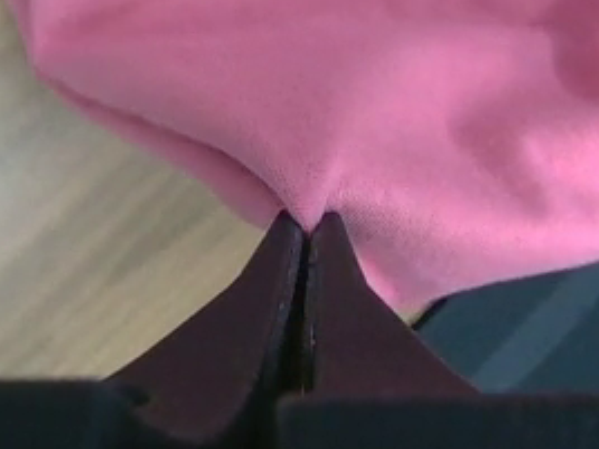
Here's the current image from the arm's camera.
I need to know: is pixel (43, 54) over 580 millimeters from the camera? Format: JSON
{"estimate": false}

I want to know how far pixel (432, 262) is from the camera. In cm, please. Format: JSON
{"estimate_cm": 15.9}

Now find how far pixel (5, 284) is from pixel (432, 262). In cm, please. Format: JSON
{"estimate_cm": 17.6}

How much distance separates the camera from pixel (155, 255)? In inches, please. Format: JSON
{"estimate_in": 12.2}

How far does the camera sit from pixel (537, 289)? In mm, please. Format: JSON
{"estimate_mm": 401}

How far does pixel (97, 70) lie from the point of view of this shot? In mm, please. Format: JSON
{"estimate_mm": 235}

